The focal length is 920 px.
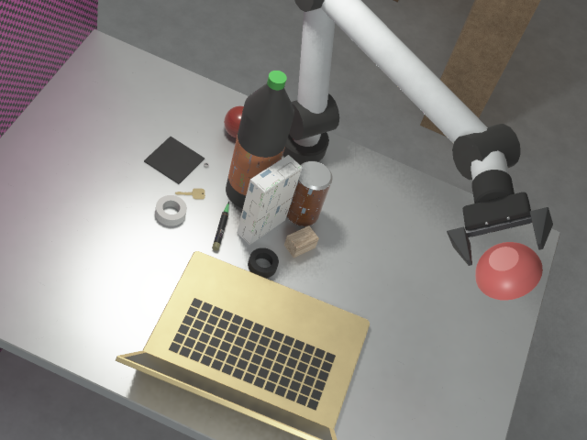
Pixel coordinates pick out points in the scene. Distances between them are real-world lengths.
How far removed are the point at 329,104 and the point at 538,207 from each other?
4.400ft

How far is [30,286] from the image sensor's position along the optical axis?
5.120 feet

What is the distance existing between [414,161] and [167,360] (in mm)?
1570

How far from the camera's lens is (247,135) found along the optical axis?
1.598m

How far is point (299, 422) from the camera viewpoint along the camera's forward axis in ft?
4.602

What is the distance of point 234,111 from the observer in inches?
71.29

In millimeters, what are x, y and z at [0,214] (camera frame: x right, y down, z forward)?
(-518, -9, 1632)

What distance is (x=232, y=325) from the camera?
1578 mm

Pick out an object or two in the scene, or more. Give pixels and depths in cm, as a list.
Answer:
- bowl [508, 270]: 135.6 cm

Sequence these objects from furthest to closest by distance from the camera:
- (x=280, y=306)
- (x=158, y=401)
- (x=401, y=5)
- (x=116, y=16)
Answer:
(x=401, y=5) > (x=116, y=16) > (x=280, y=306) > (x=158, y=401)

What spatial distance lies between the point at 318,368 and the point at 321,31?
592mm

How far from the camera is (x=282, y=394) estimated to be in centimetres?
152.0

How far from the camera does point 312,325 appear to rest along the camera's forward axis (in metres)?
1.610

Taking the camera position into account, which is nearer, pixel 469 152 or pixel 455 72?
pixel 469 152

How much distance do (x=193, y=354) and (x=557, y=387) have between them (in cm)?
135.0

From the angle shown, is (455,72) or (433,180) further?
(455,72)

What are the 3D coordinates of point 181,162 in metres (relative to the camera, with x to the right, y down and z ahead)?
(-0.216, -0.110, 1.777)

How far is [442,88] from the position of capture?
154.5 centimetres
